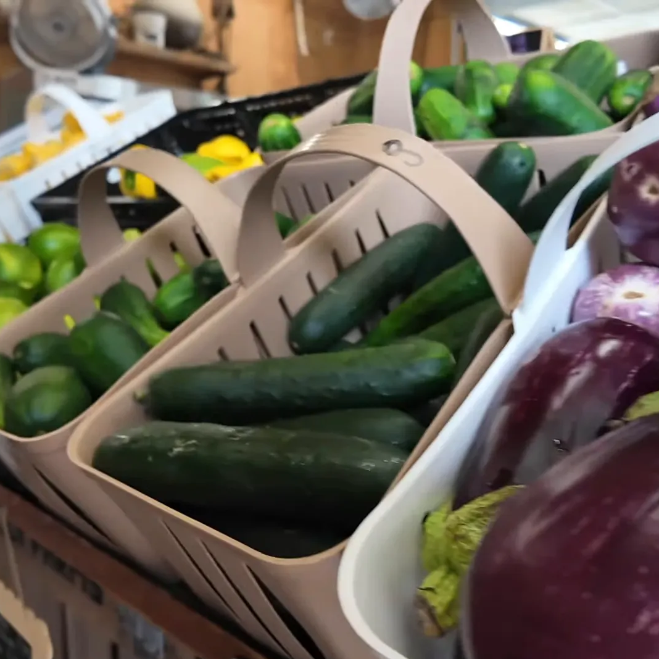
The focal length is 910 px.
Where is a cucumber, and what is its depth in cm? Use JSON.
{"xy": [253, 469], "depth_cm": 54.6}
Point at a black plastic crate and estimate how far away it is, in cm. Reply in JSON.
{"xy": [192, 137], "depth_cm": 130.2}
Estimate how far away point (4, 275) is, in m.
1.043
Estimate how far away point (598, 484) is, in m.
0.373
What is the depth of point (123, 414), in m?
0.639
